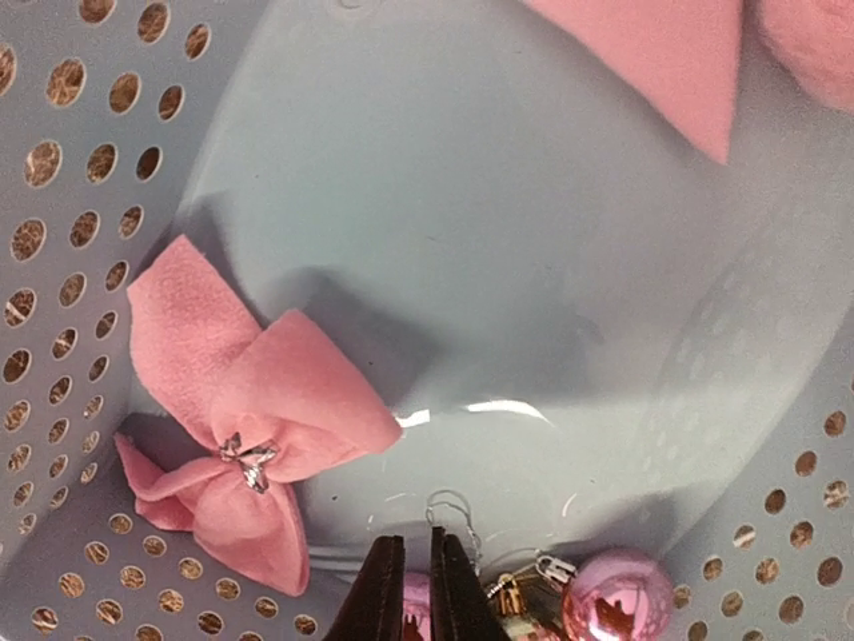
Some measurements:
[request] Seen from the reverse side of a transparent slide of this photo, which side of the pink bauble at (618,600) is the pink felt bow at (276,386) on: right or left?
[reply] right
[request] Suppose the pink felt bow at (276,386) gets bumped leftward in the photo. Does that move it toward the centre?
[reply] no
